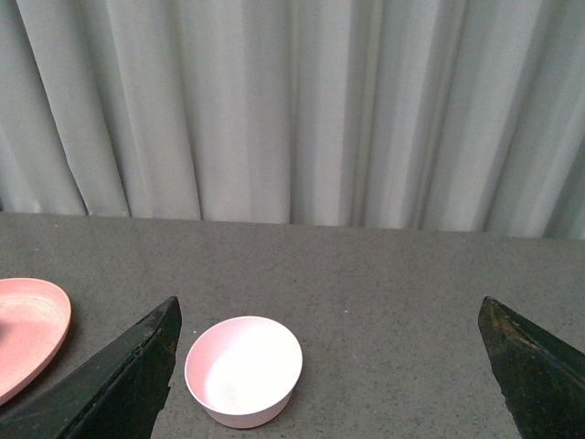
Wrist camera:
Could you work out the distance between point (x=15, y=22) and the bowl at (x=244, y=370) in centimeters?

approx. 61.6 centimeters

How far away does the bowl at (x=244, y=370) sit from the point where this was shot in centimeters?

approx. 42.5 centimeters

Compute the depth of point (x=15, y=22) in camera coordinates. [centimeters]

approx. 55.1 centimeters

